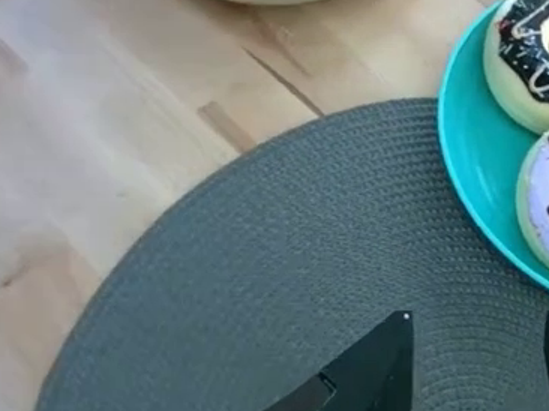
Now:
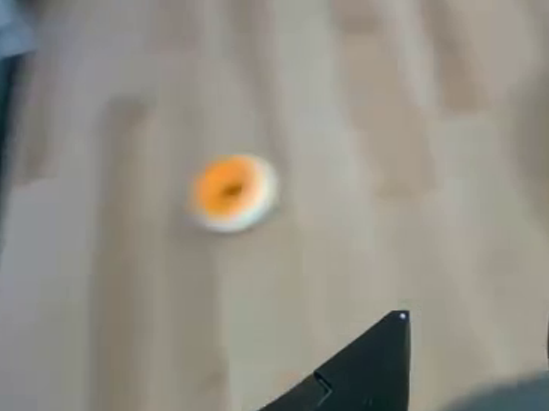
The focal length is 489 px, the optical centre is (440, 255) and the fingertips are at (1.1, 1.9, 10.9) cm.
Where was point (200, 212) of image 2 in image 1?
out of view
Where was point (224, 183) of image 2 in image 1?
out of view
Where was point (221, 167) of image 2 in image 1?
out of view
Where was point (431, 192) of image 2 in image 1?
[20, 75]
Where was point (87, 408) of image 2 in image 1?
out of view
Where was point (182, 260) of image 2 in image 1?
out of view
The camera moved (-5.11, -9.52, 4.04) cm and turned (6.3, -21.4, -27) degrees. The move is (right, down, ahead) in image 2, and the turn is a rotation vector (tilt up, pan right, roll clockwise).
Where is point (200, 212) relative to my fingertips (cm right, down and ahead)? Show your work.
In image 1: out of view, so can't triangulate
Depth by eye ≈ 27.7 cm
Right of the camera = (x - centre x) * depth / focal length = (200 - 440) * 27.7 / 489 = -13.6 cm
Down from the camera = (y - centre y) * depth / focal length = (212 - 255) * 27.7 / 489 = -2.4 cm
Offset = (right, down, depth) - fingertips = (-13.6, -2.4, 27.7) - (1.1, 1.9, 10.9) = (-14.7, -4.3, 16.8) cm
Between the fingers? no
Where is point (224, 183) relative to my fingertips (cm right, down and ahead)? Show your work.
In image 1: out of view, so can't triangulate
Depth by eye ≈ 28.1 cm
Right of the camera = (x - centre x) * depth / focal length = (224 - 440) * 28.1 / 489 = -12.4 cm
Down from the camera = (y - centre y) * depth / focal length = (183 - 255) * 28.1 / 489 = -4.1 cm
Offset = (right, down, depth) - fingertips = (-12.4, -4.1, 28.1) - (1.1, 1.9, 10.9) = (-13.5, -6.0, 17.2) cm
Between the fingers? no
